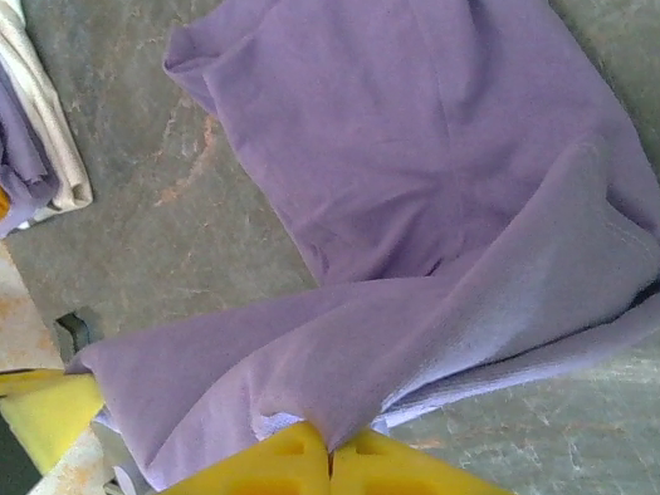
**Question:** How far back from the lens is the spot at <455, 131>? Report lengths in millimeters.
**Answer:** Approx. 232mm.

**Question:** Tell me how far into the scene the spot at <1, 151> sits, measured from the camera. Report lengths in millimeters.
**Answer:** Approx. 419mm.

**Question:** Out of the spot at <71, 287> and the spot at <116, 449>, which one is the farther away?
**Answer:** The spot at <116, 449>.

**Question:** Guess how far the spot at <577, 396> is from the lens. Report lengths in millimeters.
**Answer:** Approx. 250mm.

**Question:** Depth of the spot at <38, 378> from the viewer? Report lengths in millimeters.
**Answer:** Approx. 212mm.

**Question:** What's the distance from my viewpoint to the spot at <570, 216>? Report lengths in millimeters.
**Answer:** Approx. 171mm.

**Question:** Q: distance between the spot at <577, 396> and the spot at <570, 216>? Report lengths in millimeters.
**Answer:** Approx. 127mm.

